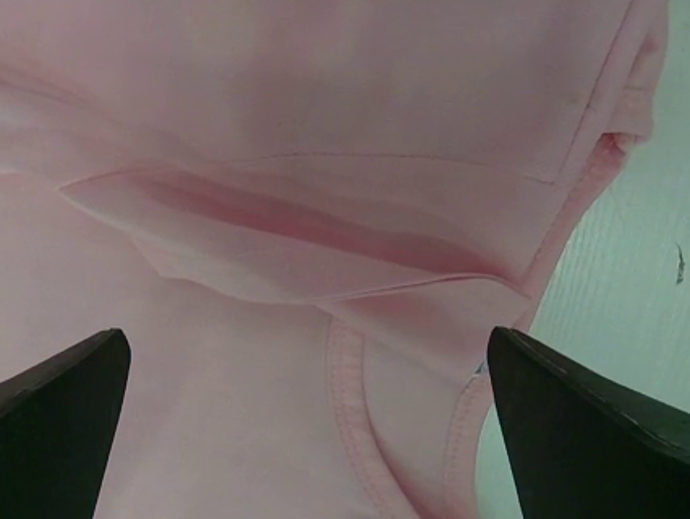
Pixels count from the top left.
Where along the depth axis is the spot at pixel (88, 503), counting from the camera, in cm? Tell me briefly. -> In this image, the depth of the spot at pixel (88, 503) is roughly 12.3cm.
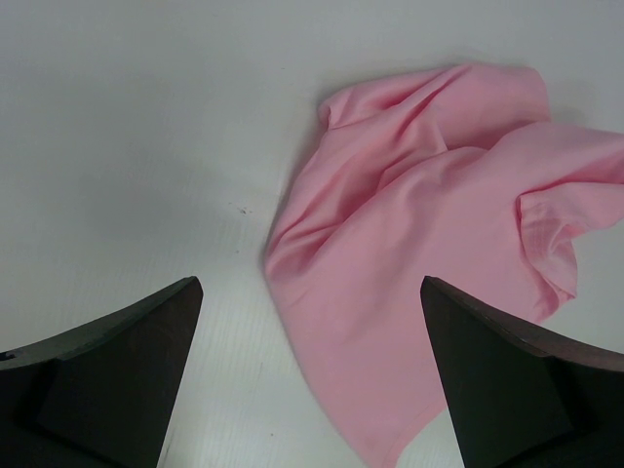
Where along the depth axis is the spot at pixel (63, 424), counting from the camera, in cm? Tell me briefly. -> In this image, the depth of the spot at pixel (63, 424) is roughly 7.0cm.
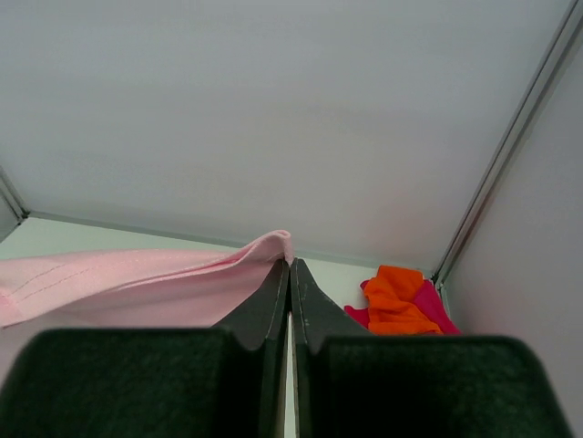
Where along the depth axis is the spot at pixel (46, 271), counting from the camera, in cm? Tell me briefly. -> In this image, the depth of the spot at pixel (46, 271) is roughly 17.4cm.
